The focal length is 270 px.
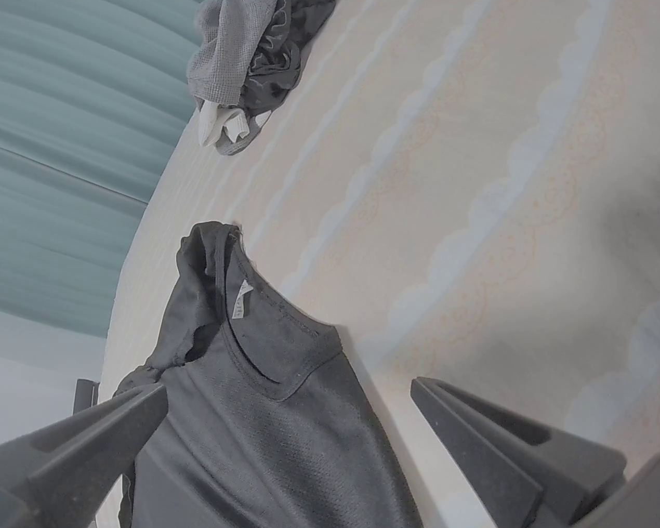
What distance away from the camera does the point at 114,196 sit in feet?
4.338

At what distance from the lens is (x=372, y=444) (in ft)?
0.337

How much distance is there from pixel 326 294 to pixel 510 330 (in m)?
0.096

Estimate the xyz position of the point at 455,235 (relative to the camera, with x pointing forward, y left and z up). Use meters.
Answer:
(0.114, -0.055, 0.012)

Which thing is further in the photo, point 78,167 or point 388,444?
point 78,167

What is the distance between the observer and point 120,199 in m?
1.352

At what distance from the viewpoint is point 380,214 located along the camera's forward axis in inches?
5.76

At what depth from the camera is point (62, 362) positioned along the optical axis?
5.150 feet

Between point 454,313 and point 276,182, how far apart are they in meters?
0.190

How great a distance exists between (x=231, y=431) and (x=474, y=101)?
252mm

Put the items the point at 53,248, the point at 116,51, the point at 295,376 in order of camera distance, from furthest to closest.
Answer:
the point at 53,248 > the point at 116,51 > the point at 295,376

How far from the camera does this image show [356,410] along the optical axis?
114mm

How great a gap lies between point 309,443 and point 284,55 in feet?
1.194

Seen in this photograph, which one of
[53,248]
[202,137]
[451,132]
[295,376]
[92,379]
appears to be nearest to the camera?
[451,132]

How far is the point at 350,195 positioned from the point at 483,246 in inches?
3.42

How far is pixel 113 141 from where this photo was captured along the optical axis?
1.125 m

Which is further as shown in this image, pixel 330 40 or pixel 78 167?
pixel 78 167

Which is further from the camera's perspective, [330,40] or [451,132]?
[330,40]

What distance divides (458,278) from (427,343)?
0.029 metres

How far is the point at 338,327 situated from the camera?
14.5 centimetres

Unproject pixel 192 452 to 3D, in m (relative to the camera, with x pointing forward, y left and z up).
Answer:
(0.202, 0.122, -0.181)

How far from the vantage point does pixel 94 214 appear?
1321 millimetres

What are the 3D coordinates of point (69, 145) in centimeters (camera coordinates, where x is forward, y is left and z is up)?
(99.4, 144.8, 67.3)
